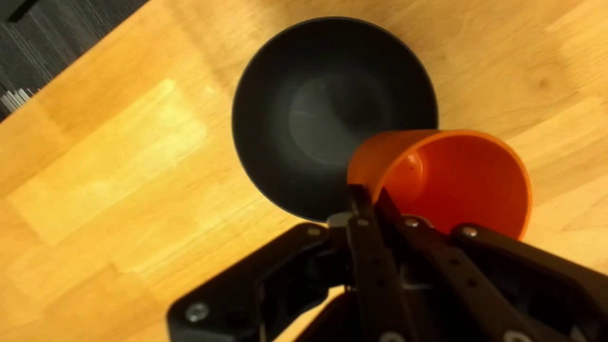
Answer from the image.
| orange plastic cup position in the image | (470, 176) |
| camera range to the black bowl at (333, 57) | 32.4cm |
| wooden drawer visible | NO |
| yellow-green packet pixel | Not in frame |
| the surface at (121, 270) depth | 45.2cm |
